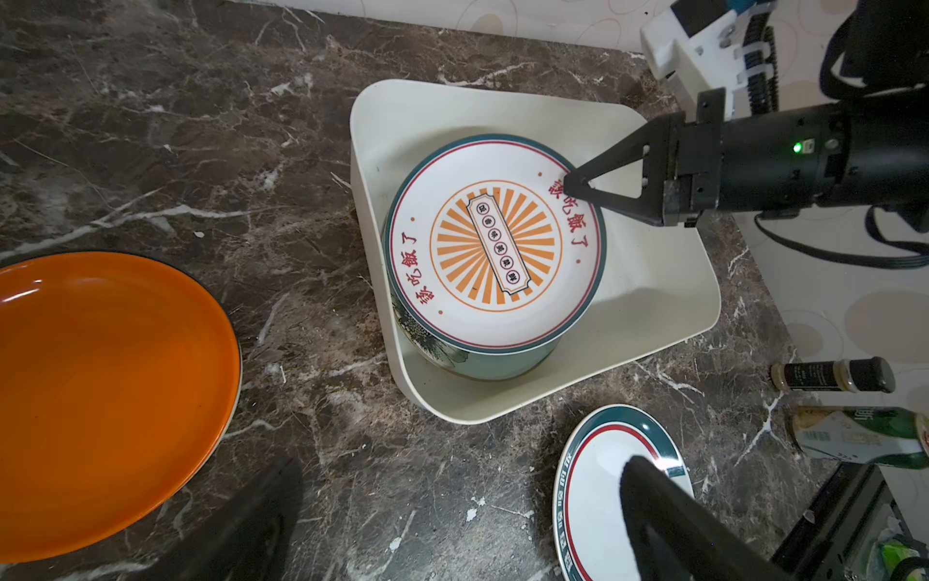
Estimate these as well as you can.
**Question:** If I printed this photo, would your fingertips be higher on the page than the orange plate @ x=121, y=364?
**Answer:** No.

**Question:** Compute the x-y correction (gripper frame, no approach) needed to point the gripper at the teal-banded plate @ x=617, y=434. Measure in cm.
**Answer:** It's 16.8 cm to the right and 19.2 cm down in the gripper's frame.

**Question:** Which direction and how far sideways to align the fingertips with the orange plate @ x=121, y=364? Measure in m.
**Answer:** 0.208 m to the left or so.

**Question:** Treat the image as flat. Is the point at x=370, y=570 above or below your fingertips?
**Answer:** In the image, the point at x=370, y=570 is below the fingertips.

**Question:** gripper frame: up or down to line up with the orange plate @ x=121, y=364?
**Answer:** To aim directly at the orange plate @ x=121, y=364, the end effector must shift, in its own frame, down.

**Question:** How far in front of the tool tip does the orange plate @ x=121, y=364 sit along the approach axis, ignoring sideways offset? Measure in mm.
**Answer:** 102 mm along the approach axis.

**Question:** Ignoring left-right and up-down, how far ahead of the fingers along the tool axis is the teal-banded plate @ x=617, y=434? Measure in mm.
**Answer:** Something like 179 mm.

